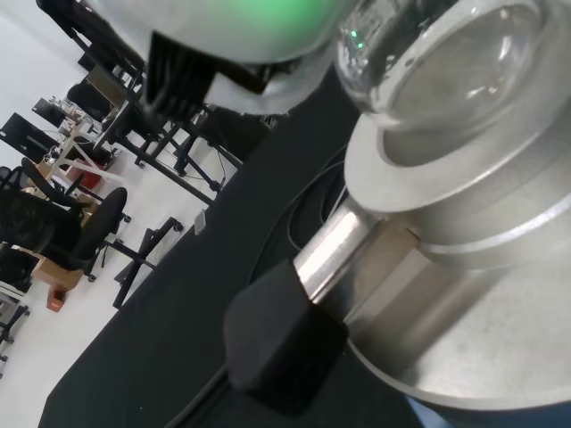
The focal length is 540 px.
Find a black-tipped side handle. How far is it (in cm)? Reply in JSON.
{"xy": [281, 343], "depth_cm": 13.6}
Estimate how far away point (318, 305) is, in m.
0.14
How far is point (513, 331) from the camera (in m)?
0.12
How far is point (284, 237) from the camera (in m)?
0.45
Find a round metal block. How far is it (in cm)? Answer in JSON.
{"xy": [482, 223], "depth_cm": 11.9}
